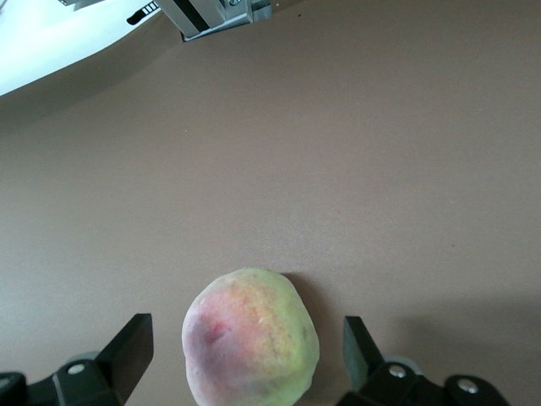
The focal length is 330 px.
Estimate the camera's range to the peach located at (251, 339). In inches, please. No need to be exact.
6in
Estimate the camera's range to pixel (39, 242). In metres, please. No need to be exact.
0.31m
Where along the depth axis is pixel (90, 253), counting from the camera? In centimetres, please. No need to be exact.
28cm
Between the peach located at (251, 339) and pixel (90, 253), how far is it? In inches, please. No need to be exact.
8in
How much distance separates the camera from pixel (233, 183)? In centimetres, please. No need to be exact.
25cm
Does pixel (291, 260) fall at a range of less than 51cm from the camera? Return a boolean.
true
